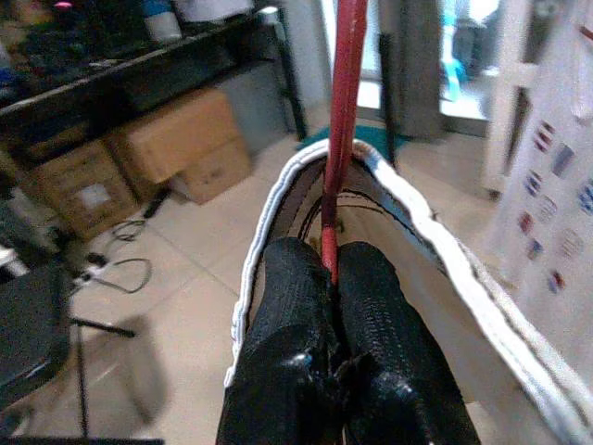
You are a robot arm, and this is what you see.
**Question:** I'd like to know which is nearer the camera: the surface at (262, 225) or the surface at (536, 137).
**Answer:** The surface at (262, 225).

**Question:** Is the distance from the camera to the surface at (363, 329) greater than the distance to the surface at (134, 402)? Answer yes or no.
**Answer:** No.

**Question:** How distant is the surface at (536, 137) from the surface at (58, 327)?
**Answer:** 99.5 centimetres.

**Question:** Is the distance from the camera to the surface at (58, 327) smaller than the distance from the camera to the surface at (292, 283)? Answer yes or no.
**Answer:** No.

